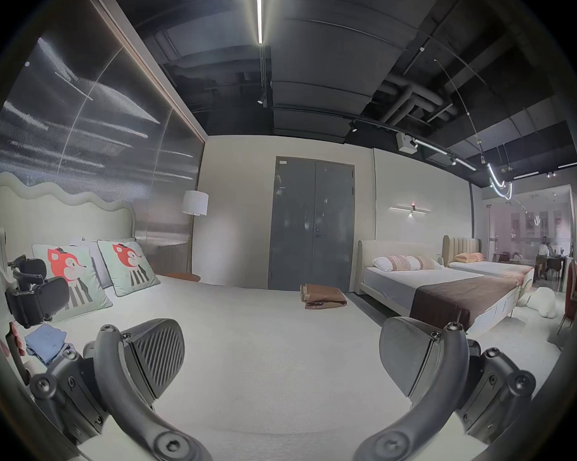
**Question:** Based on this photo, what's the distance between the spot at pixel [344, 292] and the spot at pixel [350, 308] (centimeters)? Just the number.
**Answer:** 218

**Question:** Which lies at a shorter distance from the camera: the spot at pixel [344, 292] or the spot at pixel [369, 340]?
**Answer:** spot at pixel [369, 340]

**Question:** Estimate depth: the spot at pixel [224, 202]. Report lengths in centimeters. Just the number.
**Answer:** 287

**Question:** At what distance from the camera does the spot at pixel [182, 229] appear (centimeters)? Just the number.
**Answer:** 246

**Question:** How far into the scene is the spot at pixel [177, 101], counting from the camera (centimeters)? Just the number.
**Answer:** 167

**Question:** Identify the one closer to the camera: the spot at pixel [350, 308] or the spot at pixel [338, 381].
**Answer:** spot at pixel [338, 381]

